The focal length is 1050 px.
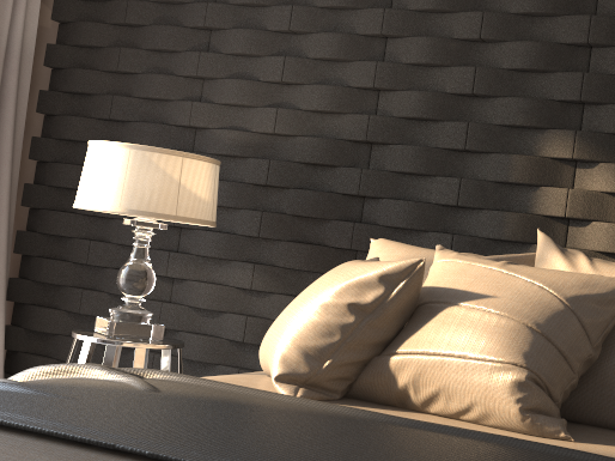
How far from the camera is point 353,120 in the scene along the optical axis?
392cm

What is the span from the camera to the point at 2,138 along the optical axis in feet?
15.3

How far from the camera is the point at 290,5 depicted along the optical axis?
4105mm

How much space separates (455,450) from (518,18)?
2.07 metres

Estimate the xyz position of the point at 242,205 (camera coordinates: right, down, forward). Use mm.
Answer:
(-240, -97, 4156)

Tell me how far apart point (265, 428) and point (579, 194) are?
1766mm

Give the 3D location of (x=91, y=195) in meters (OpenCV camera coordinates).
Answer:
(-0.68, -0.11, 3.59)

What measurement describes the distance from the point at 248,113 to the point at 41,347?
1341mm

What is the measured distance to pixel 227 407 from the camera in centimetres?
222

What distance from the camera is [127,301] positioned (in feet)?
12.2

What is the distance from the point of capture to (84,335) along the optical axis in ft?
11.8

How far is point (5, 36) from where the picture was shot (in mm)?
4648

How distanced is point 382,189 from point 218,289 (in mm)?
776

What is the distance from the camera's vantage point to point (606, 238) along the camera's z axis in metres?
3.36

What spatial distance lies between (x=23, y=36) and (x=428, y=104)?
1.93m

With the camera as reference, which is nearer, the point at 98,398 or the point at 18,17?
the point at 98,398

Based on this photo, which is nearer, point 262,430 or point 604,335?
point 262,430

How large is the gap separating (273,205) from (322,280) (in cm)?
137

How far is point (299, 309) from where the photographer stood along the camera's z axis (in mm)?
2700

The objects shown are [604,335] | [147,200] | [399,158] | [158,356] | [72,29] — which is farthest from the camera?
[72,29]

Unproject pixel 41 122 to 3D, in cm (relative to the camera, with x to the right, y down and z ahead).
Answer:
(-112, -47, 483)

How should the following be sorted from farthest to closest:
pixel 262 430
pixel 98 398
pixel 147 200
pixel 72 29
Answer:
pixel 72 29 > pixel 147 200 > pixel 98 398 > pixel 262 430
